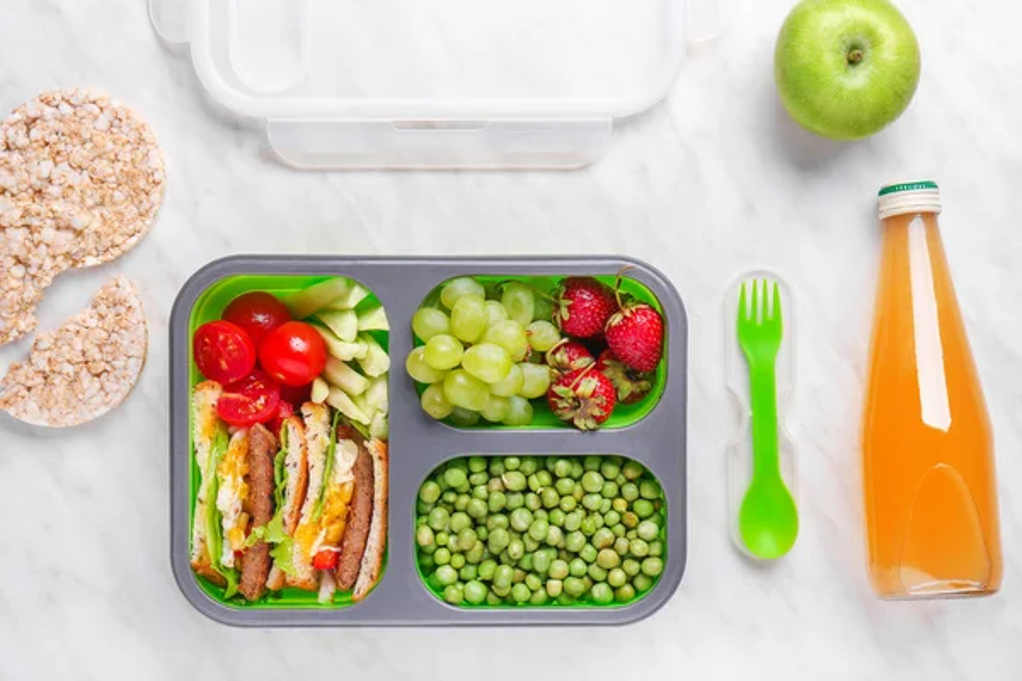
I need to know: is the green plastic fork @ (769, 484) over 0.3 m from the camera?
Yes
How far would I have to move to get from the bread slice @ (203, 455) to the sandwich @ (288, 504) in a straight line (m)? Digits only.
0.050
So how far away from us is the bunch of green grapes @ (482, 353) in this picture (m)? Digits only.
0.773
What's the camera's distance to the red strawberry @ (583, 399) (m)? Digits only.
0.793
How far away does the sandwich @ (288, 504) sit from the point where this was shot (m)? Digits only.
0.801
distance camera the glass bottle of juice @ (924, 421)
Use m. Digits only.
0.815
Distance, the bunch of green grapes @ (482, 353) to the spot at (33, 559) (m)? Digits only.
0.282
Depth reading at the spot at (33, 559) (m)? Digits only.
0.859
